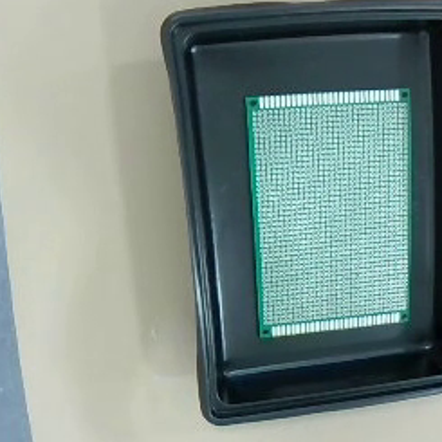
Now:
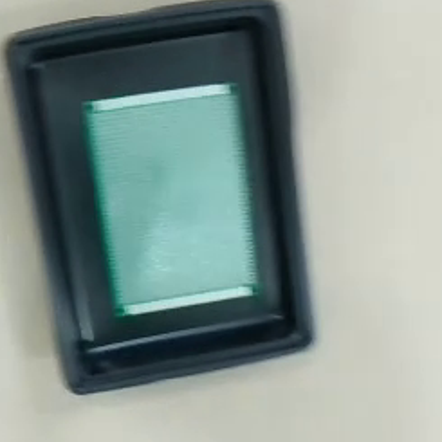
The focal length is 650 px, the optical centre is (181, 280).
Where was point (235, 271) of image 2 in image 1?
[388, 296]
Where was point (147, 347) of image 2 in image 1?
[284, 371]
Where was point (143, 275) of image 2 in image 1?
[293, 294]
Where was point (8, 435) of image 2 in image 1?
out of view
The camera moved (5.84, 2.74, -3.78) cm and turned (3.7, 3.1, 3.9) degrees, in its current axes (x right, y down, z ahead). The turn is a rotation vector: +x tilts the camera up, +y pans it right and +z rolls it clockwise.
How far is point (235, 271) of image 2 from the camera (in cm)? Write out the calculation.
Match in image 1: (388, 296)
Lens distortion: too large to triangulate
Estimated depth ≈ 36.2 cm
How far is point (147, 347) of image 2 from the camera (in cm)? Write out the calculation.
Match in image 1: (284, 371)
Lens distortion: small
With the camera's turn undone = (284, 371) rotated by (-3.7, -3.1, -3.9) degrees = (257, 407)
Parallax in x = 257 − 147 = 110 px
Pixels from centre = 257 − 181 = 76 px
Depth = (focal length × move right − pixels from centre × move ahead) ÷ parallax = (650 × 5.84 − 76 × (-3.78)) ÷ 110 = (3796 − (-287.28)) ÷ 110 = 4083.28 ÷ 110 = 37.1 cm
